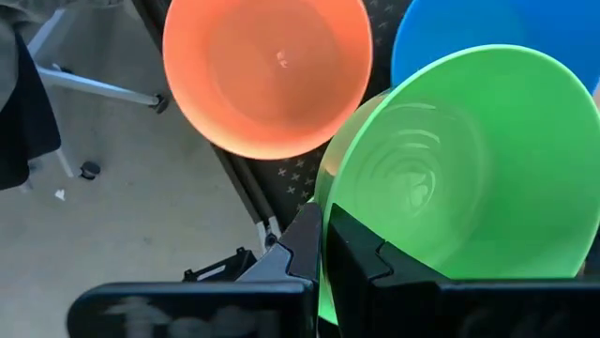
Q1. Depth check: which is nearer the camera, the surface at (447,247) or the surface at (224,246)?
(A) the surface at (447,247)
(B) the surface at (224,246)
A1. (A) the surface at (447,247)

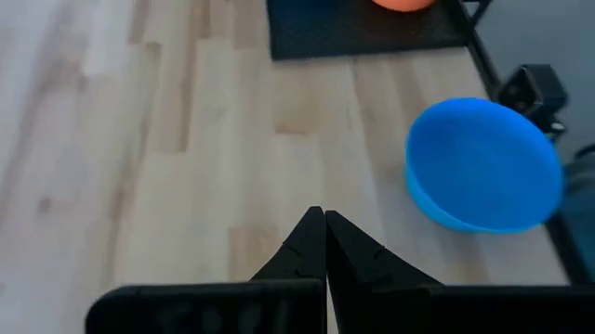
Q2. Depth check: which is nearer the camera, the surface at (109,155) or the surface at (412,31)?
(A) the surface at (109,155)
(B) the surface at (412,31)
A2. (A) the surface at (109,155)

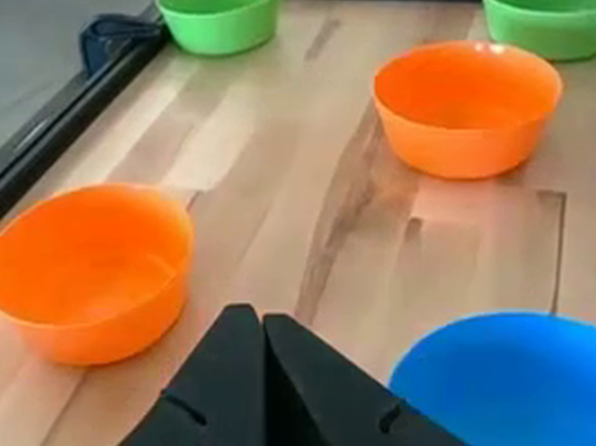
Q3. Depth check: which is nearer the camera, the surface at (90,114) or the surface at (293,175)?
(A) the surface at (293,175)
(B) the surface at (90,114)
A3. (A) the surface at (293,175)

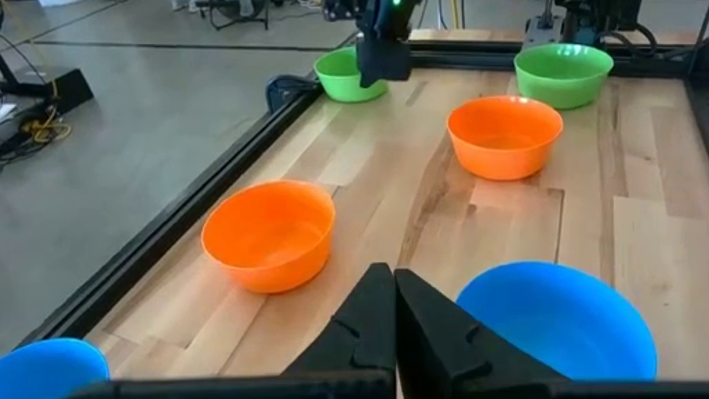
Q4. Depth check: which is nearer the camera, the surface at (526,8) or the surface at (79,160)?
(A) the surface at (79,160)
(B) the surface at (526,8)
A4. (A) the surface at (79,160)

